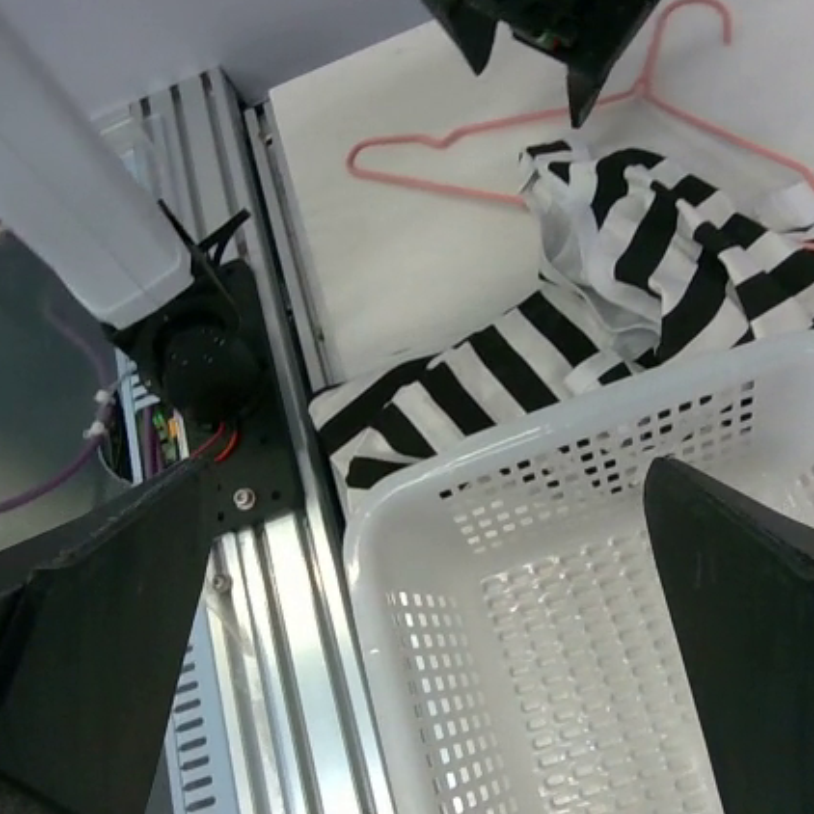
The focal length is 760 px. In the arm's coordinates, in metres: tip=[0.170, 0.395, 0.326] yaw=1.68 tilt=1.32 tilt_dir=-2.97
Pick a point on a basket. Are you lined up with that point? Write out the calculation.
Basket: pixel (531, 695)
Spot straight below the gripper: (560, 643)
Error right in the picture ~ -0.018 m
Error up in the picture ~ -0.026 m
Picture right, in the arm's axes = (cos(yaw), sin(yaw)) = (cos(1.68), sin(1.68)) = (-0.109, 0.994)
Picture up, in the arm's axes = (-sin(yaw), cos(yaw)) = (-0.994, -0.109)
Move = error right * picture right + error up * picture up = -0.018 * (-0.109, 0.994) + (-0.026) * (-0.994, -0.109) = (0.028, -0.015) m
New position = tip + move = (0.170, 0.395) + (0.028, -0.015) = (0.198, 0.380) m
Length of the move = sqrt(0.028**2 + (-0.015)**2) = 0.032 m
Lined up (within 0.02 m)? 0.032 >= 0.02, so no
